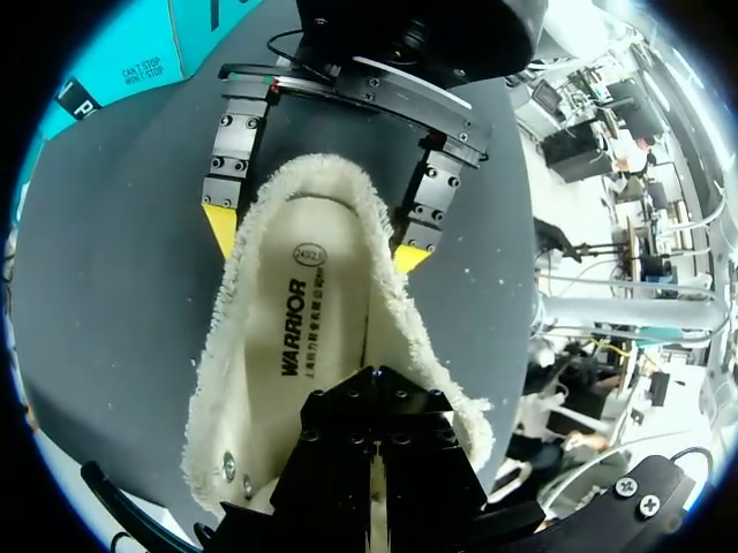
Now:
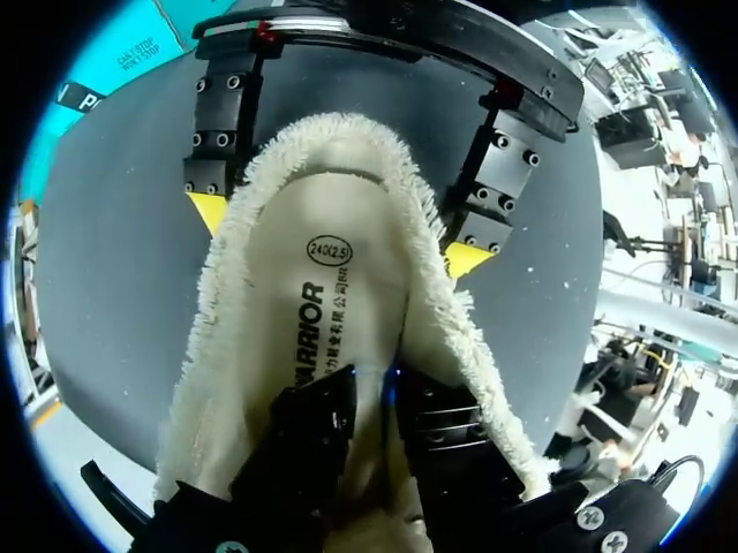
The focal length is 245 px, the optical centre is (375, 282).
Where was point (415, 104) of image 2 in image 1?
[374, 143]
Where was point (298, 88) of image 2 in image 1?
[287, 126]
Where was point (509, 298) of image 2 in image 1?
[449, 292]
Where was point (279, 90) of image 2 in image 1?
[272, 126]
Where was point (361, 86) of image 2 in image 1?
[335, 128]
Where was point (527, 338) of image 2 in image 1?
[470, 324]
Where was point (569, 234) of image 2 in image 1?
[499, 240]
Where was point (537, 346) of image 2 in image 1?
[480, 332]
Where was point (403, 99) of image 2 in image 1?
[365, 139]
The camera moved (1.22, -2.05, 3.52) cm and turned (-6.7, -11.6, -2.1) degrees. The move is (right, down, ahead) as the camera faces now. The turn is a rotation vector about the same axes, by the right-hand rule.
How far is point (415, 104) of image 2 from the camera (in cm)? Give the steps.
Match in image 1: (374, 143)
Lens distortion: too large to triangulate
Depth ≈ 10.8 cm
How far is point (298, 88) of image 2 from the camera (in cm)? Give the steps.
Match in image 1: (287, 126)
Lens distortion: too large to triangulate
Depth ≈ 9.5 cm
